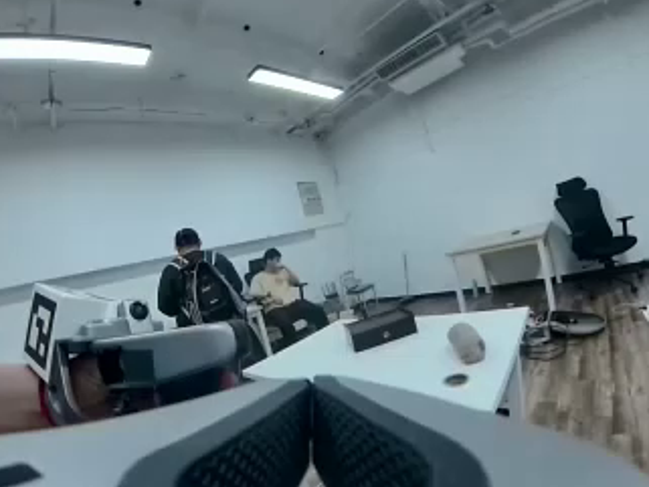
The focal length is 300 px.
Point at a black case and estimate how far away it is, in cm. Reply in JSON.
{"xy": [381, 328], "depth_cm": 103.9}
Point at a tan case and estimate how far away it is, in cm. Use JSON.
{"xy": [464, 340], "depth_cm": 73.5}
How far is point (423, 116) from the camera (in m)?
4.153
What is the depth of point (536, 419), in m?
1.203
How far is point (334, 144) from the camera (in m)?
5.432
